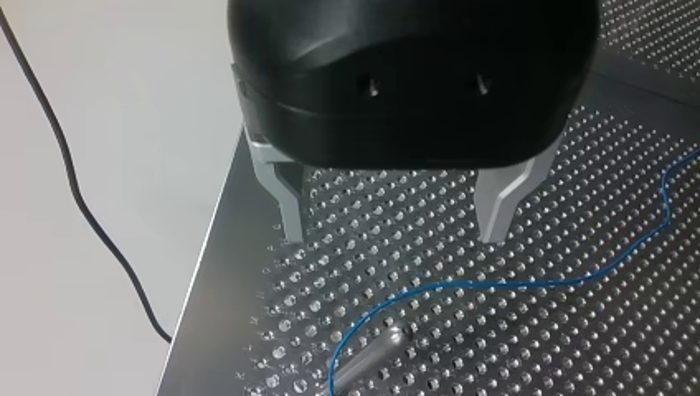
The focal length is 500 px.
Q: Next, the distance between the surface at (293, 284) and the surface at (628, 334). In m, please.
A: roughly 0.309 m
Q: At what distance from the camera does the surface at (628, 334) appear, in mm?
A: roughly 458 mm
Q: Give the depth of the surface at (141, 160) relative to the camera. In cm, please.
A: roughly 94.5 cm
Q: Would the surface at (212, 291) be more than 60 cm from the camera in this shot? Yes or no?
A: no
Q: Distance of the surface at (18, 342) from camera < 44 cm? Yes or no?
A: no
